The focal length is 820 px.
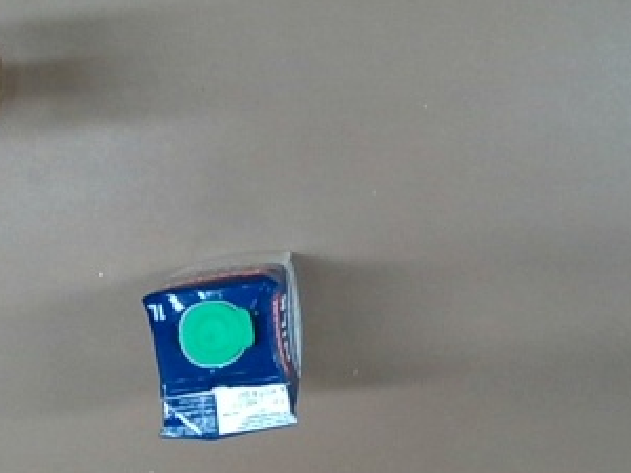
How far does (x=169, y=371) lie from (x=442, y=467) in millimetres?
287

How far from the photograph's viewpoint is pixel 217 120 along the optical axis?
58.3 cm

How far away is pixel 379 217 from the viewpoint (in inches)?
23.25

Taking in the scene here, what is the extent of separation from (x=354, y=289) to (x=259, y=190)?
9.9 centimetres

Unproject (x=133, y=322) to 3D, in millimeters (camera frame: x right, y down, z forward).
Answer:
(-133, 63, 589)

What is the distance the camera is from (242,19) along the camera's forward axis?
0.579m

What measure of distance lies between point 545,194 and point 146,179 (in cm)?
28.6

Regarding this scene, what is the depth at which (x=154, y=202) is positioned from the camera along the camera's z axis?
584 millimetres

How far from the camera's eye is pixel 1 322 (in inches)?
23.05

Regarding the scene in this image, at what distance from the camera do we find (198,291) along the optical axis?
395 mm

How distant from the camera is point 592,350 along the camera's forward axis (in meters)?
0.601

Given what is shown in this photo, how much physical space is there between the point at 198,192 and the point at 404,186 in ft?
0.484

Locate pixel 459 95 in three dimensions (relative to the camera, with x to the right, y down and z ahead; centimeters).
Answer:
(10.1, -9.9, 58.7)

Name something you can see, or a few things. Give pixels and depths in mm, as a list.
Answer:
- milk [224, 352]: 391 mm

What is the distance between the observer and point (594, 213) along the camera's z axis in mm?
595
